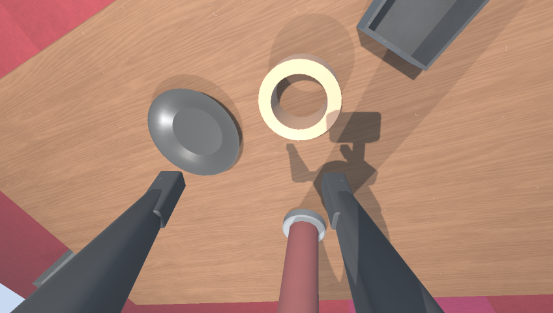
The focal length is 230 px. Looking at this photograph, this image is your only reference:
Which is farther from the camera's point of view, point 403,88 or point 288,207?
point 288,207

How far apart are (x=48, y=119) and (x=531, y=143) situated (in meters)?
0.834

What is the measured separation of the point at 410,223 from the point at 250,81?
1.300 ft

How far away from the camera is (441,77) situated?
299mm

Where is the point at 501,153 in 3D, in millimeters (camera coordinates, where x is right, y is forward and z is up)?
(336, 338, 4)

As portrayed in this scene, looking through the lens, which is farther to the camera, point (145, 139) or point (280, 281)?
point (280, 281)

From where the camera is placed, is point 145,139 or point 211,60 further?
point 145,139

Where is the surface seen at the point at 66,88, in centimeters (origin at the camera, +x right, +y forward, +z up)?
(-37.8, 40.8, 12.3)

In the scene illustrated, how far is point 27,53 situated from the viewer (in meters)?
1.108

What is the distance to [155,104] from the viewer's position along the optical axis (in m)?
0.373

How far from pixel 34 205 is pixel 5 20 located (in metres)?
1.037

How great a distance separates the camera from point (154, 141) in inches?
16.24

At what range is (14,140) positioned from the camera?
1.650 ft

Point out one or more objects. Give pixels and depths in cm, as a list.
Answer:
- bin [418,26]: 27.3 cm
- plate [193,132]: 40.6 cm

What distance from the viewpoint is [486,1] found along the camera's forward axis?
0.683 ft

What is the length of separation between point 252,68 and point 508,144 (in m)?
0.390

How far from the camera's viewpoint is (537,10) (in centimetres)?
25.0

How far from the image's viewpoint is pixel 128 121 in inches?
16.66
